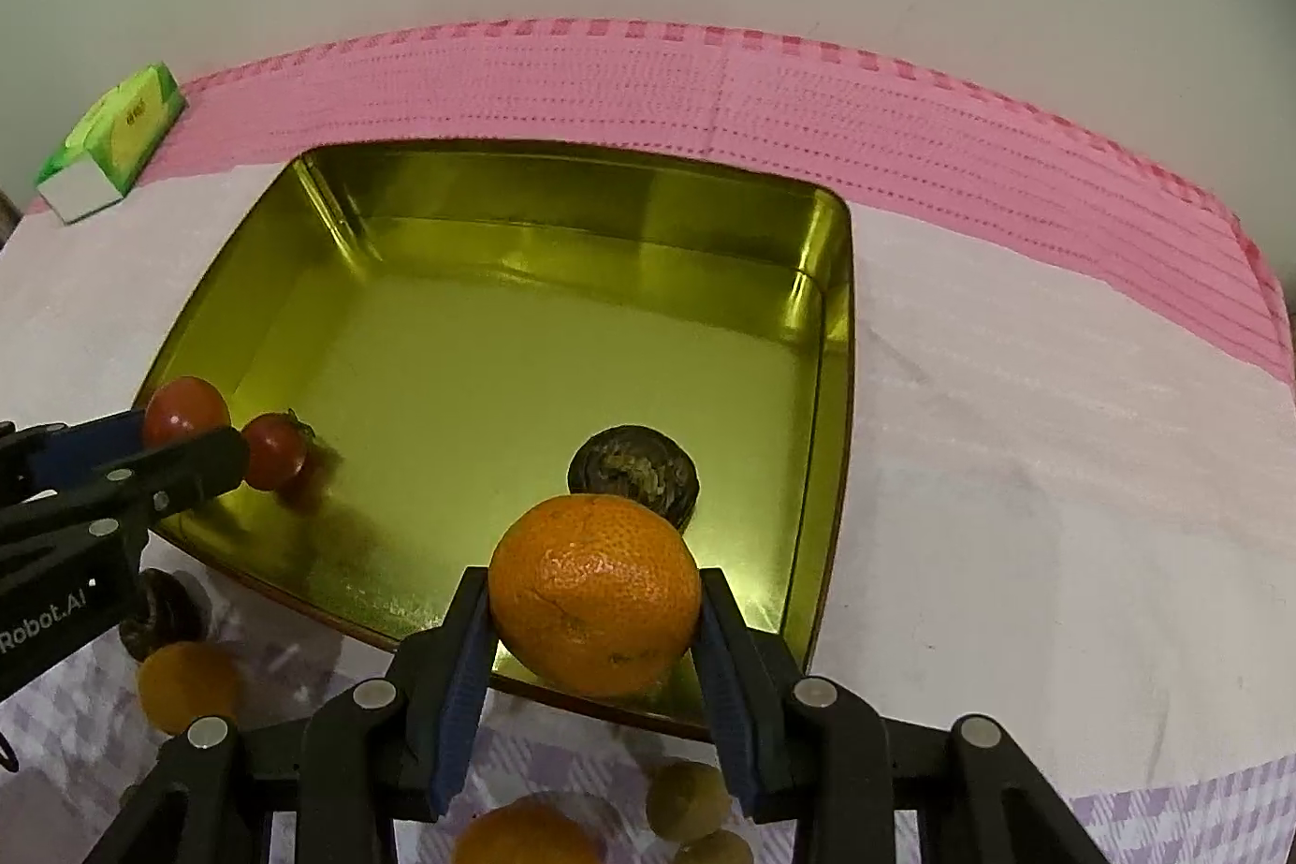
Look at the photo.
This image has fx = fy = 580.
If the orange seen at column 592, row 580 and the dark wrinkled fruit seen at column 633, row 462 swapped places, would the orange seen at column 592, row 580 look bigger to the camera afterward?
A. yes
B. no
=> B. no
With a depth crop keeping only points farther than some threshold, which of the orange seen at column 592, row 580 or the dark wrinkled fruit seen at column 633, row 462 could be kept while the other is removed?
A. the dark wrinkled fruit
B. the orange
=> A. the dark wrinkled fruit
